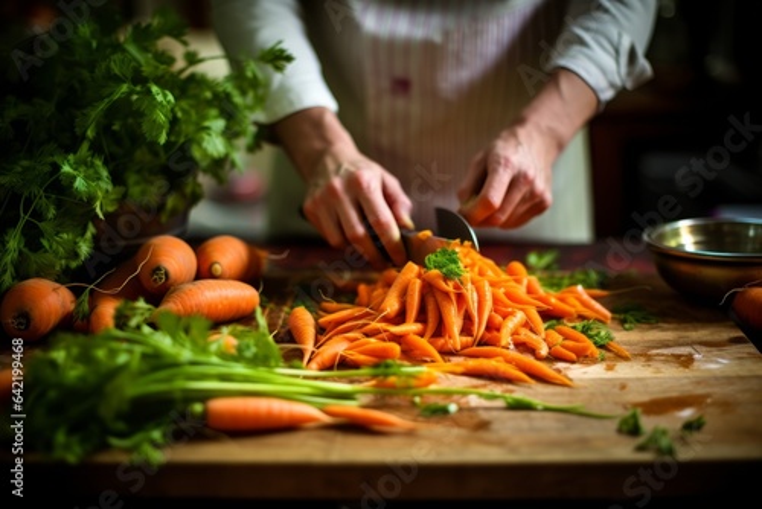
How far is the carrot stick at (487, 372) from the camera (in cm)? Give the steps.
Edges: (428, 364), (533, 379)
Physical size ≈ 8.2 cm
Size in the image = √((533 − 428)² + (379 − 364)²) = 106 px
Focal length ≈ 1140 px
Distance from the camera = focal length × physical size ÷ size in the image = 1140 × 8.2 ÷ 106 = 88.2 cm
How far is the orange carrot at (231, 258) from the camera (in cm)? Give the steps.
Edges: (195, 251), (266, 256)
Physical size ≈ 6.4 cm
Size in the image = √((266 − 195)² + (256 − 251)²) = 71 px
Distance from the camera = focal length × physical size ÷ size in the image = 1140 × 6.4 ÷ 71 = 102.8 cm
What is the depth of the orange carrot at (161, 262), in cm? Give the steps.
Edges: (137, 277), (192, 249)
Physical size ≈ 5.3 cm
Size in the image = √((192 − 137)² + (277 − 249)²) = 62 px
Distance from the camera = focal length × physical size ÷ size in the image = 1140 × 5.3 ÷ 62 = 97.5 cm
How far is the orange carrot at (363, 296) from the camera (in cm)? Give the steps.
Edges: (364, 282), (364, 306)
Physical size ≈ 2.1 cm
Size in the image = 306 − 282 = 24 px
Distance from the camera = focal length × physical size ÷ size in the image = 1140 × 2.1 ÷ 24 = 99.8 cm
